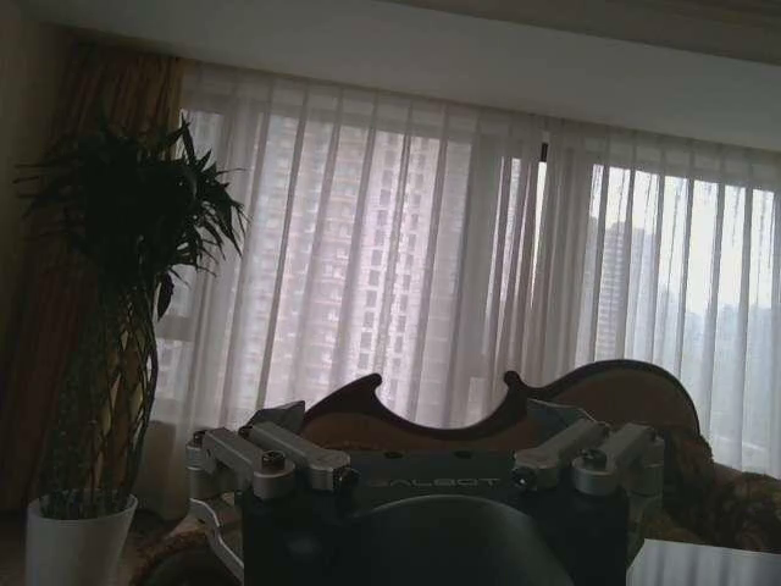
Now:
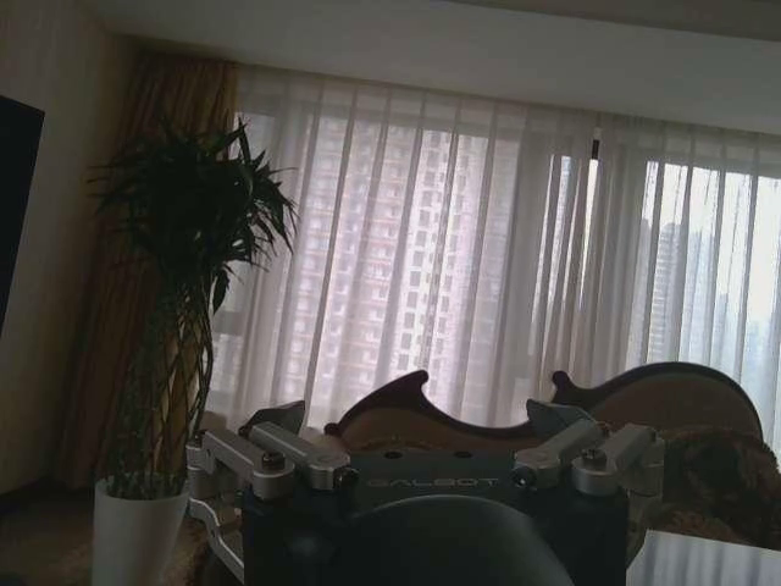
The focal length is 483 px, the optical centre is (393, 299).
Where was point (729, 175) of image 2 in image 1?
[667, 178]
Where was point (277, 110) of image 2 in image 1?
[225, 108]
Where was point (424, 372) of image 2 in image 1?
[377, 375]
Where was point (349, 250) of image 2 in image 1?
[307, 250]
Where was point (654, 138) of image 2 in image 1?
[599, 142]
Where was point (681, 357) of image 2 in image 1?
[626, 354]
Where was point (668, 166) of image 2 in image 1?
[612, 169]
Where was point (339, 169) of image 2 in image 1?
[291, 169]
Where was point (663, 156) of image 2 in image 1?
[607, 160]
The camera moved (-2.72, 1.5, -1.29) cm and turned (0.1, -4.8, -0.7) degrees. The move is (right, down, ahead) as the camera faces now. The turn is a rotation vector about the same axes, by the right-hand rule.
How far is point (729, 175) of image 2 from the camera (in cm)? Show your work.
Same point in image 1: (667, 178)
Lens distortion: small
Corrected for the turn = (667, 178) rotated by (-0.1, 4.8, 0.7) degrees = (725, 176)
Shift in x = 725 - 729 = -4 px, too small to triangulate
Estimated depth ≈ 255.8 cm
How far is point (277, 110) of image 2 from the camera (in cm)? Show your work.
Same point in image 1: (225, 108)
Lens distortion: small
Corrected for the turn = (225, 108) rotated by (-0.1, 4.8, 0.7) degrees = (272, 112)
Shift in x = 272 - 277 = -5 px, too small to triangulate
Estimated depth ≈ 259.4 cm
